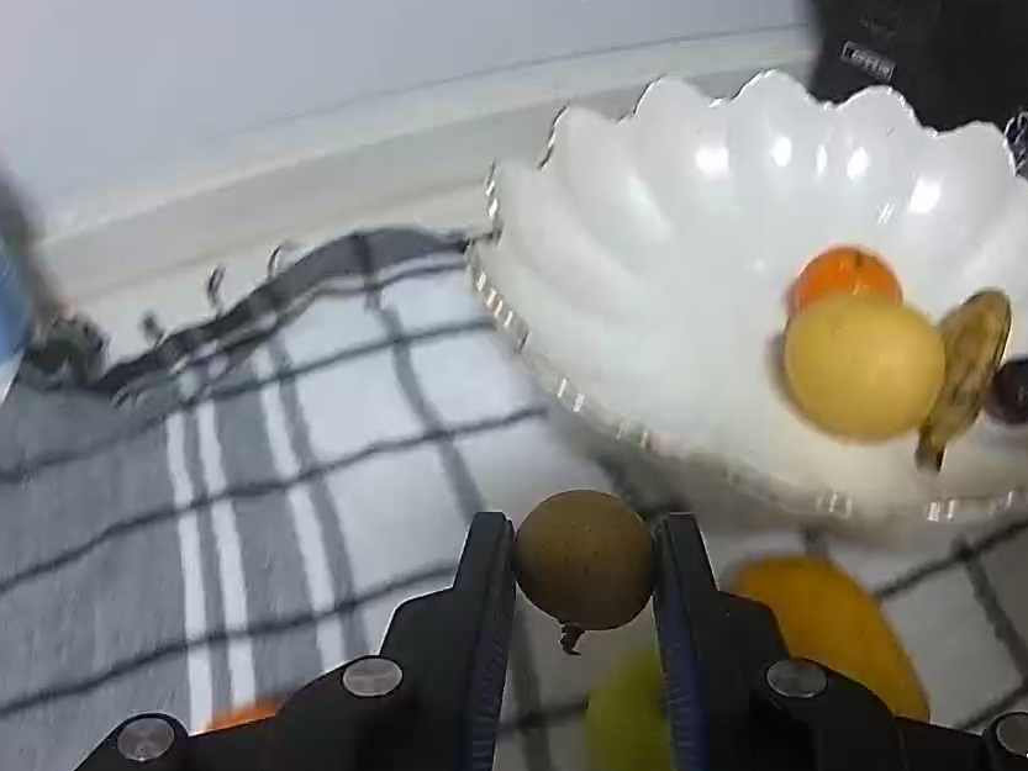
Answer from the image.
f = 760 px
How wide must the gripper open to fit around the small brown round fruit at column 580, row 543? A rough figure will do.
2 cm
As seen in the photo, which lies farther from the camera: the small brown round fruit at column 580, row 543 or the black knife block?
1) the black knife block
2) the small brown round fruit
1) the black knife block
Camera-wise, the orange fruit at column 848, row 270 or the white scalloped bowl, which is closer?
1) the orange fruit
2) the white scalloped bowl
1) the orange fruit
